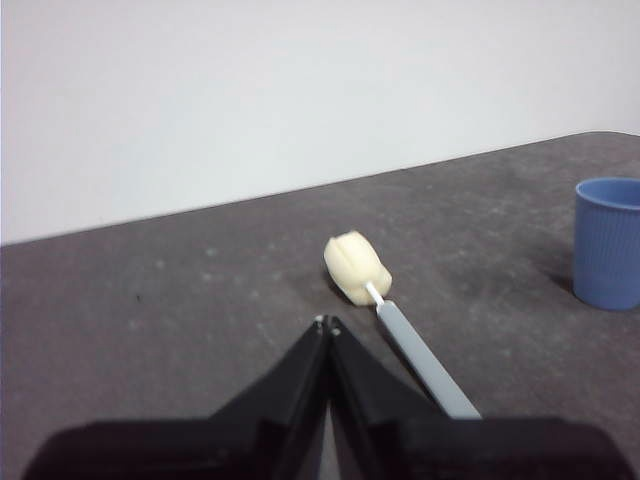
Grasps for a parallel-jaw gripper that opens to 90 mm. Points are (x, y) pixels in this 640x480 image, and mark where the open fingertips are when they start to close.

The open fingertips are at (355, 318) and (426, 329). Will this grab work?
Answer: Yes

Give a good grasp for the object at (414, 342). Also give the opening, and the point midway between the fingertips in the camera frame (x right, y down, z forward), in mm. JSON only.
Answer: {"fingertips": [[355, 318], [411, 314]], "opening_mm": 53, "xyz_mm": [53, 72, 431]}

